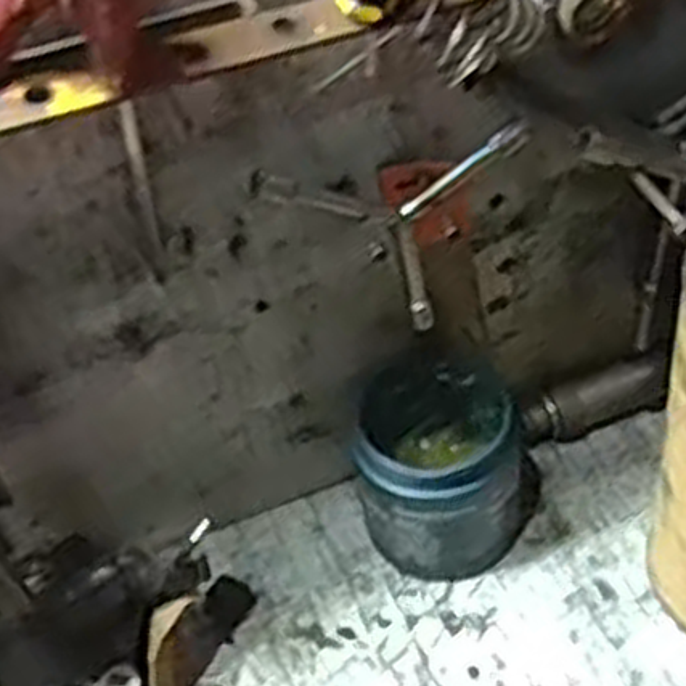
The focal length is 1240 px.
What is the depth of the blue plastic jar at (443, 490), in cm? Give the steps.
Edge pixels: (444, 352), (444, 580)
Real span ≈ 13.1 cm
Apparent span = 580 - 352 = 228 px
Depth = focal length · real span / apparent span = 1240 · 13.1 / 228 = 71.2 cm
